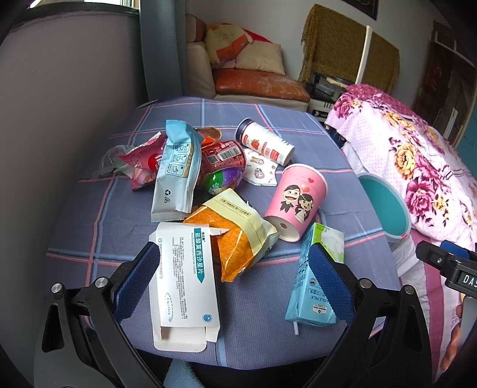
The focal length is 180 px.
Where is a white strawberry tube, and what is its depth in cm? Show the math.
Position in the image: (265, 143)
Edge pixels: (258, 153), (271, 131)
Span in pixels = sqrt((271 - 258)^2 + (153 - 131)^2) = 26 px
Physical span ≈ 4.7 cm
Distance = focal length * physical span / span in pixels = 180 * 4.7 / 26 = 32.5 cm
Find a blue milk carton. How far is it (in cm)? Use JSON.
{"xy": [313, 286], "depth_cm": 16.1}
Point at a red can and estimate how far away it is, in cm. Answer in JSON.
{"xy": [224, 158], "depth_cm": 26.4}
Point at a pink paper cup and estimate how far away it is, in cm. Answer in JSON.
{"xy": [298, 200], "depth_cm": 20.7}
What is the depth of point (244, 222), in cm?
19.1
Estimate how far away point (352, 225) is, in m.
0.258
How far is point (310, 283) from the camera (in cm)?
16.3
